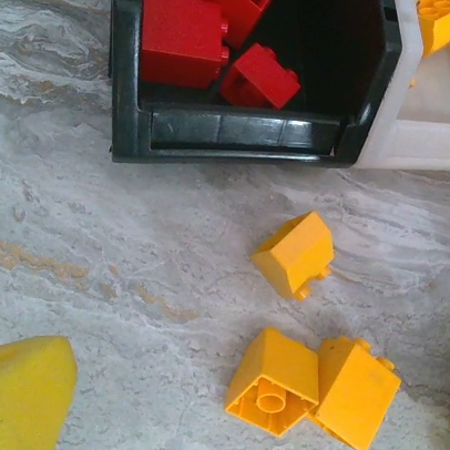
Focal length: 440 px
Query: Which vertical edge of the picture, left or right, is nearest to the white bin at 446,147?
Result: right
Query: For the quickest grab of the white bin at 446,147, should the gripper parked at the left or right edge of the picture be used?
Result: right
